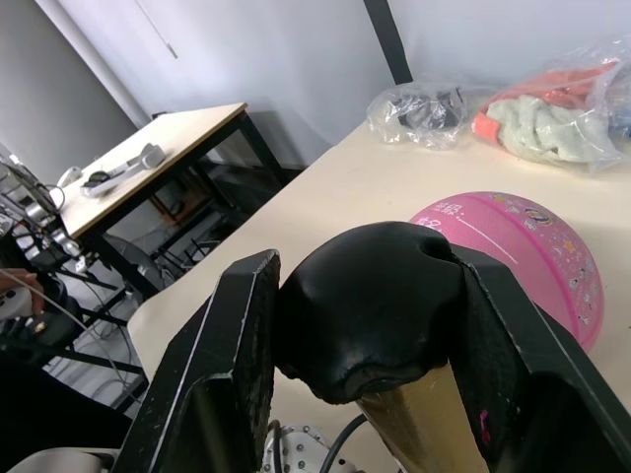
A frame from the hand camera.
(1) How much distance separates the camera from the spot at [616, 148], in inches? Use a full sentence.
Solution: The spot at [616, 148] has a depth from the camera of 18.4 inches.
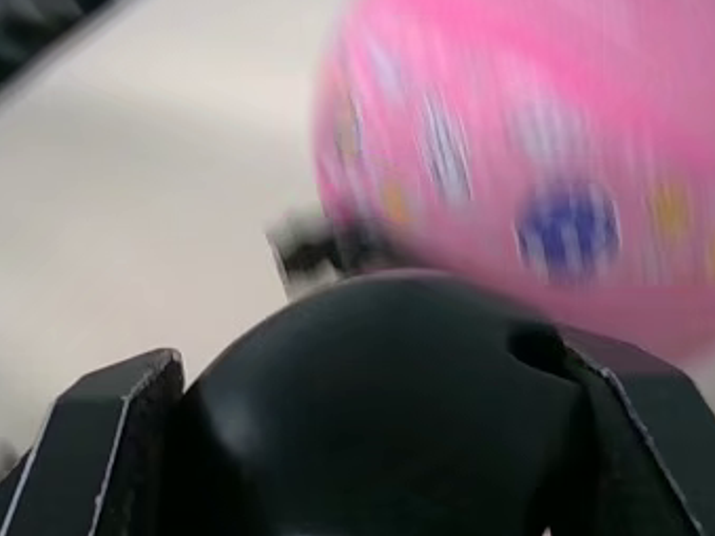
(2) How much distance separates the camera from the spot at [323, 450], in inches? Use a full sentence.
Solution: The spot at [323, 450] has a depth from the camera of 2.8 inches.
